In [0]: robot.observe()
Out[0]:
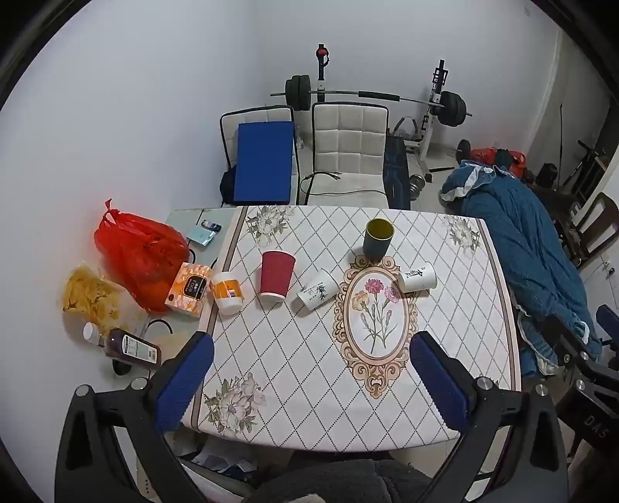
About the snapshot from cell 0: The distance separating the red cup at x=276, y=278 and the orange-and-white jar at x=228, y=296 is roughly 12.1 cm.
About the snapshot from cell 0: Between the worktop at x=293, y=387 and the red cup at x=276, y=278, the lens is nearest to the worktop.
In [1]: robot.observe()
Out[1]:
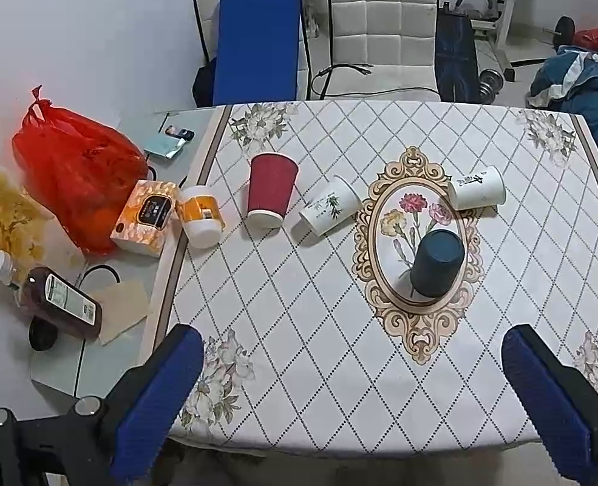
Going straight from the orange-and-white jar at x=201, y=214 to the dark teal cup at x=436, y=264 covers 38.1 cm.
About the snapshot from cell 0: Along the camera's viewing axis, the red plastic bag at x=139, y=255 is 50.5 cm out.
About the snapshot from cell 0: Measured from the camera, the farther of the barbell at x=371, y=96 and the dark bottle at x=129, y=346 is the barbell.
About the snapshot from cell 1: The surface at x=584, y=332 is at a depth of 46.3 cm.
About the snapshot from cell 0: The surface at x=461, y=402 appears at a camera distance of 6.2 cm.
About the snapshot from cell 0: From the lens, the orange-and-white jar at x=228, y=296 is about 53.9 cm away.
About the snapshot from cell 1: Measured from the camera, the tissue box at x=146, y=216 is 64.5 cm away.
